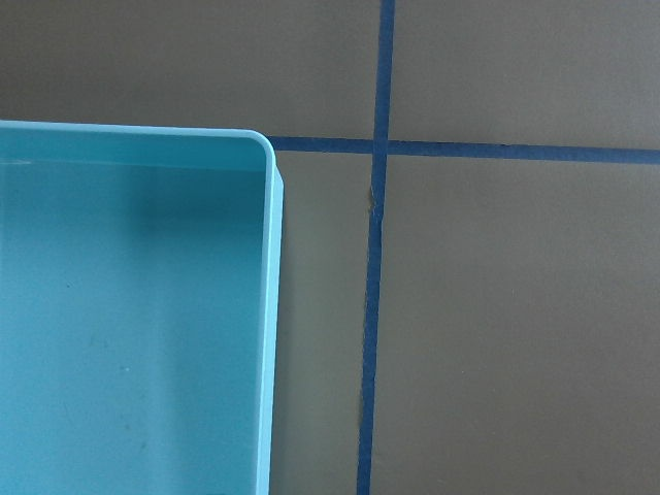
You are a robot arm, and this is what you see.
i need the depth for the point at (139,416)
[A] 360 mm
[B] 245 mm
[A]
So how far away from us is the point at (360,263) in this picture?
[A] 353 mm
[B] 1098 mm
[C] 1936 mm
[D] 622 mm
[A]
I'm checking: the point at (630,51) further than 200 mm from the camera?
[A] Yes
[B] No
[A]
